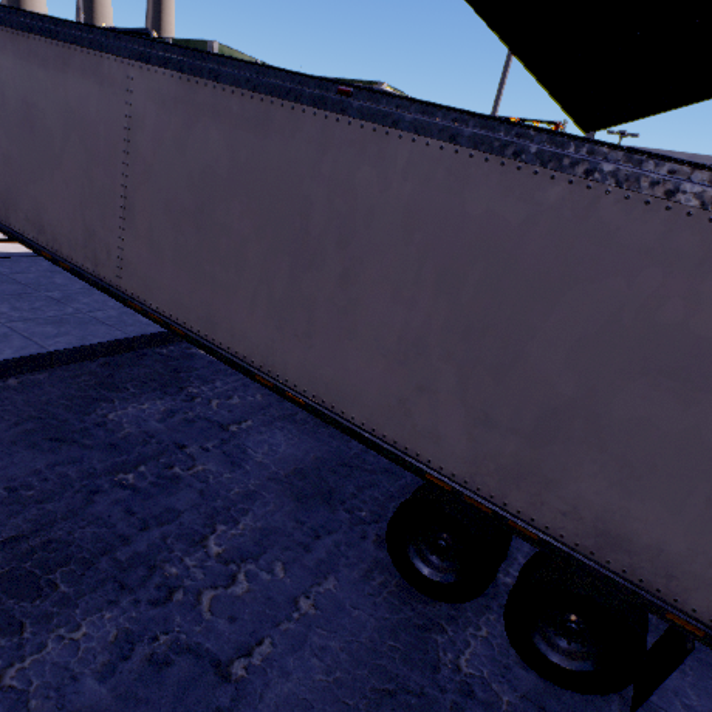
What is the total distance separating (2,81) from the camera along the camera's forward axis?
6.63 m

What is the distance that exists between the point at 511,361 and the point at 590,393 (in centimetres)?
59

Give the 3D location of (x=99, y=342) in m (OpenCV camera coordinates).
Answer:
(-3.68, -0.17, 6.94)

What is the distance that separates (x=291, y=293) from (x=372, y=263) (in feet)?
3.04

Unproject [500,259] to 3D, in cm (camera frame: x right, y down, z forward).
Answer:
(106, -70, 383)

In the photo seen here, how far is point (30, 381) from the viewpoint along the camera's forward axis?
21.2 feet

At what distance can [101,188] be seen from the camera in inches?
237

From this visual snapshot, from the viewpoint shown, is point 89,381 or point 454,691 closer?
point 454,691

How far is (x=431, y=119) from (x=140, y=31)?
3424 inches

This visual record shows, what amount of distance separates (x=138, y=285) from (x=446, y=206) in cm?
394

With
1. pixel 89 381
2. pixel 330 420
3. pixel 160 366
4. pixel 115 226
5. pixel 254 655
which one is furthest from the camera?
pixel 160 366

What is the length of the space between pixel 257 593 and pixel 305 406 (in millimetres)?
1835

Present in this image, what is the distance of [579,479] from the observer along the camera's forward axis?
12.5ft

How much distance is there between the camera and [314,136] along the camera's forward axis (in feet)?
14.5

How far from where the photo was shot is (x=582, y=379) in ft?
12.1

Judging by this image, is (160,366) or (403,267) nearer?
(403,267)

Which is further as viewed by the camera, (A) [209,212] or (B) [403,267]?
(A) [209,212]

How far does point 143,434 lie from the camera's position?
6030 mm

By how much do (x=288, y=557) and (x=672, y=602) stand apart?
3214mm

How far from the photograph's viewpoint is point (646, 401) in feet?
11.5

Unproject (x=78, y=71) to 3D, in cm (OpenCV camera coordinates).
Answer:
(-319, -321, 583)

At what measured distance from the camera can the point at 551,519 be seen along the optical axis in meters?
3.96

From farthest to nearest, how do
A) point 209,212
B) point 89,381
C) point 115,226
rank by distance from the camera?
point 89,381, point 115,226, point 209,212
